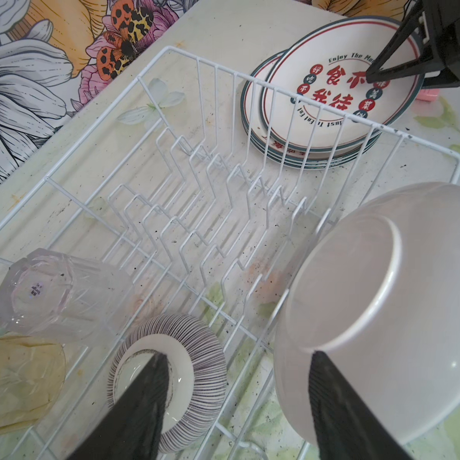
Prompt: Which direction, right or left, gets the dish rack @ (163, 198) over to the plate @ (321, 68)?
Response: right

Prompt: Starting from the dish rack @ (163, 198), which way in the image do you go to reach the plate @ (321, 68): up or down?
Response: up

